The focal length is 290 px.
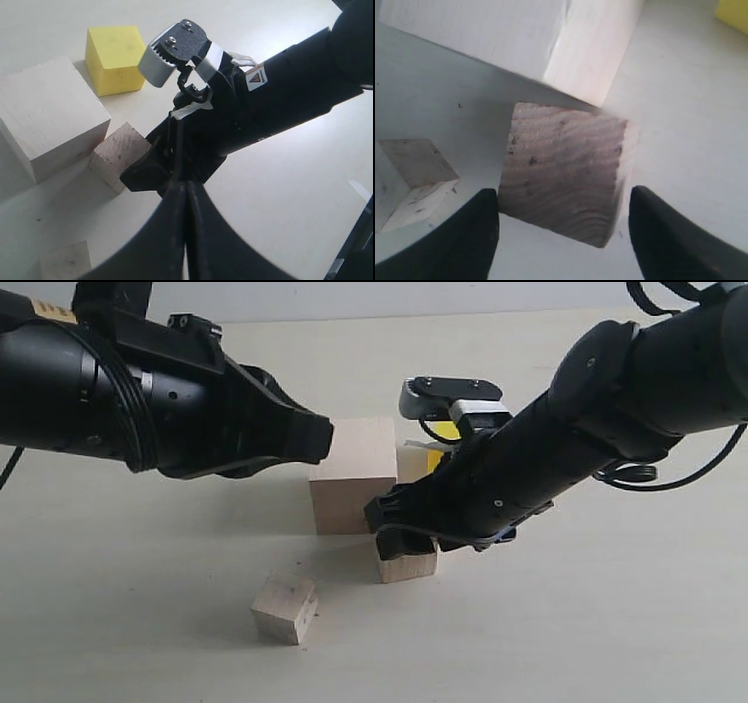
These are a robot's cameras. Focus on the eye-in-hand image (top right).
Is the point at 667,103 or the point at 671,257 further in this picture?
the point at 667,103

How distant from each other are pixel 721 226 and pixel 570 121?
0.09m

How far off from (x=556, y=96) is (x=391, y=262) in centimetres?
11.9

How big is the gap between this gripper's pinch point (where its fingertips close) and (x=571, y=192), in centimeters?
1.3

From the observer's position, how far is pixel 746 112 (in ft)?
0.45

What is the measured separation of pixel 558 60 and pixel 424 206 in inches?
5.73

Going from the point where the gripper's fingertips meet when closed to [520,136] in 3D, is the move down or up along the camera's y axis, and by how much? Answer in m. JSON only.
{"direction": "up", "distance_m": 0.030}

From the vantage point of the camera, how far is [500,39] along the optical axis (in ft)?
0.30

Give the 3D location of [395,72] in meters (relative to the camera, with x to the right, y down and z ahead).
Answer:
(-0.124, -0.042, 0.218)

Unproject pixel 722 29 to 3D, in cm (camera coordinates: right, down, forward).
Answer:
(7.9, -4.8, 14.1)

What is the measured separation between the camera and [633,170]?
15.4 centimetres

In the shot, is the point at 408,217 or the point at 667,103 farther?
the point at 408,217

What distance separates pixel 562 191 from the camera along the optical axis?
113 millimetres

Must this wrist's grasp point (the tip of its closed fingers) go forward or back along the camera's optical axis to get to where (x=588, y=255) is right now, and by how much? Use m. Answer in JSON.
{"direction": "forward", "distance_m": 0.041}

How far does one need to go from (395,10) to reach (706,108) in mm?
142

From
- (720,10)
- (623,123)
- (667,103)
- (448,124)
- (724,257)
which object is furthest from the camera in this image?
(448,124)

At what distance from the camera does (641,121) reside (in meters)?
0.15

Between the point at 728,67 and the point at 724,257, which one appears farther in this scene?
the point at 728,67

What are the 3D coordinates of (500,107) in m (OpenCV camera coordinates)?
(-0.038, -0.014, 0.185)

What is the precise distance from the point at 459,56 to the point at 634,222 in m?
0.16

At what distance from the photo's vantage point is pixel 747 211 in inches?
5.32

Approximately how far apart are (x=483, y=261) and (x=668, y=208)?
66 mm

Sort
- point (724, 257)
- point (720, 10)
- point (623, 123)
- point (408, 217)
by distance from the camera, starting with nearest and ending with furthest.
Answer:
point (724, 257), point (623, 123), point (720, 10), point (408, 217)

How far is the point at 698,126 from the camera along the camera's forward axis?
0.14 m

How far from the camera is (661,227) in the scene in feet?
0.29

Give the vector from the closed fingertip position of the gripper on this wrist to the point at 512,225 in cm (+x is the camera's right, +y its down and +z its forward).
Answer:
(-3.1, 2.6, 5.9)

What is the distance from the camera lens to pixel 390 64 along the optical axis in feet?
0.72
